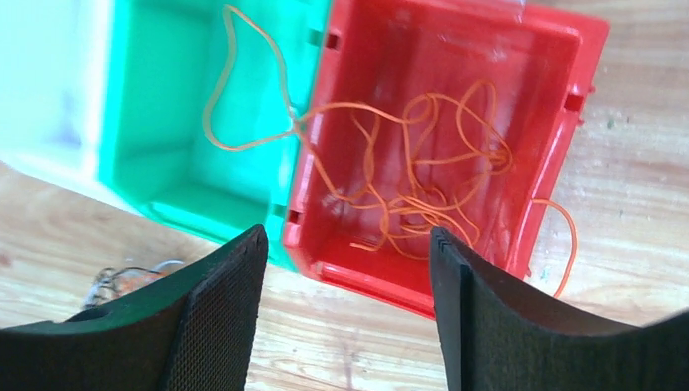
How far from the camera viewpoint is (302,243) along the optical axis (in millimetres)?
238

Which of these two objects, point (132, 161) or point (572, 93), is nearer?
point (572, 93)

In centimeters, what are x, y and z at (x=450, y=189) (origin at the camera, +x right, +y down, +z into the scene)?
(6.9, -0.4, 27.4)

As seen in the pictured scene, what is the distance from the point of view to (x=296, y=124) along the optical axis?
21.6 centimetres

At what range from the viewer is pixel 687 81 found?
22.5 centimetres

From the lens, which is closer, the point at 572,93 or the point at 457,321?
the point at 457,321

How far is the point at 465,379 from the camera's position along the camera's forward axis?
0.096 meters

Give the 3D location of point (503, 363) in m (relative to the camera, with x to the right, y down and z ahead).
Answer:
(0.026, 0.028, 0.070)

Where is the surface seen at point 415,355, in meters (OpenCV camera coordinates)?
(0.052, 0.115, 0.310)

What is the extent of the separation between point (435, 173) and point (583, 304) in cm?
12.6

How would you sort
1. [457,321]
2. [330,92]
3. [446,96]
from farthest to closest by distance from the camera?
1. [446,96]
2. [330,92]
3. [457,321]

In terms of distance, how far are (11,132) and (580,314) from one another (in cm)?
37.9

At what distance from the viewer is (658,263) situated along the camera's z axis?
249 mm

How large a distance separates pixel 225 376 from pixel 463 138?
0.667ft

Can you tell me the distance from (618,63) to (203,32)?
262 millimetres

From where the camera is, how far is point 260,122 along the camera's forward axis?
306mm

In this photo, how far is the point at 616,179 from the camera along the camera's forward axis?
246 millimetres

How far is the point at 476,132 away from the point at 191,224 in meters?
0.196

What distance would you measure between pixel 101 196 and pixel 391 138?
21.0cm

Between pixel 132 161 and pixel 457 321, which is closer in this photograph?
pixel 457 321

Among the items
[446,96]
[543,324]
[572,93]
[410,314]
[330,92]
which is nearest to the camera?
[543,324]

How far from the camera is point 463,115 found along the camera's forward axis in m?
0.262

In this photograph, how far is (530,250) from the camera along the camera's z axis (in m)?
0.199
